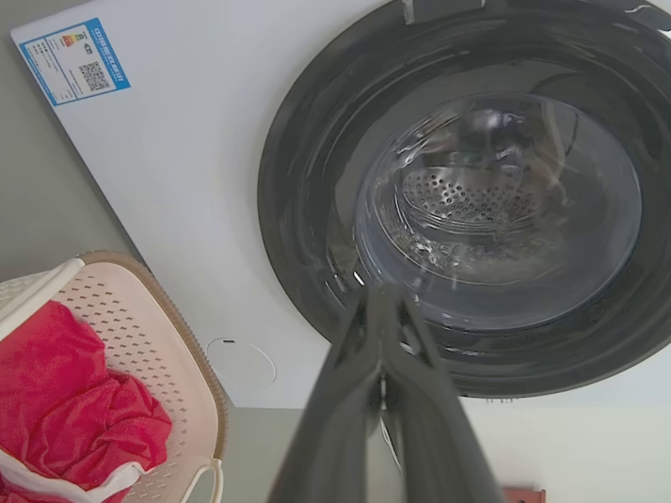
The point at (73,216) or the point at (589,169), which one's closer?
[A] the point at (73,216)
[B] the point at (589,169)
B
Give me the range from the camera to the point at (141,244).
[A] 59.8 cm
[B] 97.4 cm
A
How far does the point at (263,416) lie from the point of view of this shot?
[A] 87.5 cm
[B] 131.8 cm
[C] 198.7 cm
A
